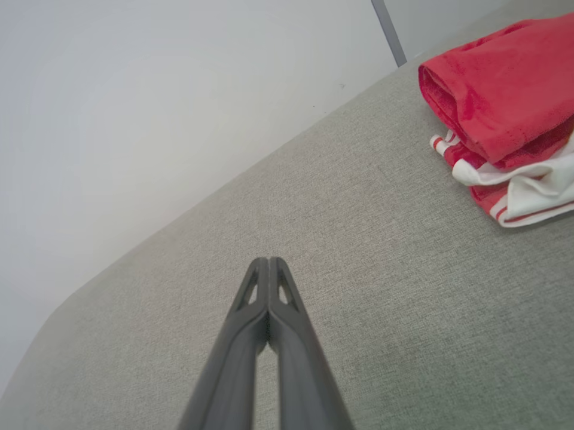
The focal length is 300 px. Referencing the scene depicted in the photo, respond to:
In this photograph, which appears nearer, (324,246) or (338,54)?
(324,246)

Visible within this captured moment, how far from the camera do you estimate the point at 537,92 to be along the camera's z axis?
0.176 m

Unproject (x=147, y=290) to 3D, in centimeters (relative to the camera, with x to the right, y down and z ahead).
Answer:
(-17.5, 9.5, 35.3)

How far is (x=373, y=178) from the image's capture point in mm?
254

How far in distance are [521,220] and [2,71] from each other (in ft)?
2.526

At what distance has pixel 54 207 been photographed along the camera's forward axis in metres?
0.619

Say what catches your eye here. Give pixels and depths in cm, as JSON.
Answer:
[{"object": "garment", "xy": [534, 108], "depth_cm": 16.4}]

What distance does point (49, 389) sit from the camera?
347mm

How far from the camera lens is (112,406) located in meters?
0.253

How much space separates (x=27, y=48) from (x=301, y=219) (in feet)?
1.958

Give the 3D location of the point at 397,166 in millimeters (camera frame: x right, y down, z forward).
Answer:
(90, -39, 249)

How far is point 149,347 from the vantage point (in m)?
0.275

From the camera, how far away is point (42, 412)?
320mm

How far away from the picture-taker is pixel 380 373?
157mm

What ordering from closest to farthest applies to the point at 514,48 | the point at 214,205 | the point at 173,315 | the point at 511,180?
1. the point at 511,180
2. the point at 514,48
3. the point at 173,315
4. the point at 214,205

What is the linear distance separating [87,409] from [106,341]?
7.8 cm

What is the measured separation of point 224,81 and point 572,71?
0.520m

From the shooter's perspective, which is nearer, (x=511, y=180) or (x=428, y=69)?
(x=511, y=180)
